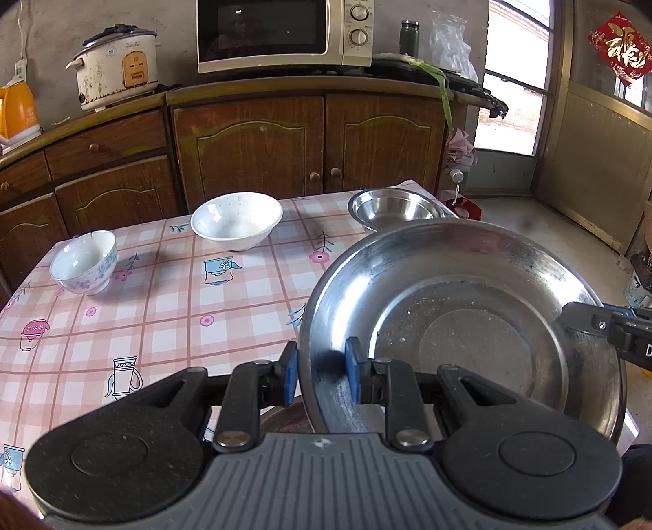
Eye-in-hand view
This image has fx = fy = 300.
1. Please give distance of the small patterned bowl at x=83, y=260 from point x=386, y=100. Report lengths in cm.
Roughly 77.9 centimeters.
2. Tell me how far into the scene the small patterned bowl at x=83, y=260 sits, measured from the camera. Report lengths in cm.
Roughly 39.8 centimeters.
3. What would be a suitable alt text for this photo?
A black gripper reaches towards a large metal basin on a kitchen table with bowls nearby.
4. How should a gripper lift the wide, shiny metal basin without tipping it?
Grip the rim firmly, keep it level
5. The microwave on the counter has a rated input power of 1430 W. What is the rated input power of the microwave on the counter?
1430 W
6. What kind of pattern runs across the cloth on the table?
Pink and white checks with kitchenware drawings
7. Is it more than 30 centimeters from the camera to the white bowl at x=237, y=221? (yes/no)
Yes.
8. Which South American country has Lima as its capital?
Lima is the capital of Peru.
